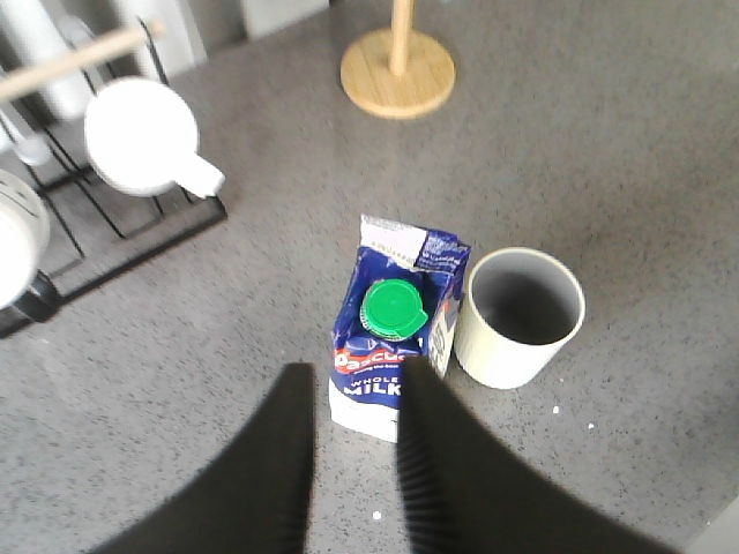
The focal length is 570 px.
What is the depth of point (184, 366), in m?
0.489
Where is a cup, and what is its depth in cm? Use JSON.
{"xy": [516, 346], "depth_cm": 39.8}
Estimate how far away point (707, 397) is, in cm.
47.6
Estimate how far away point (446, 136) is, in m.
0.626
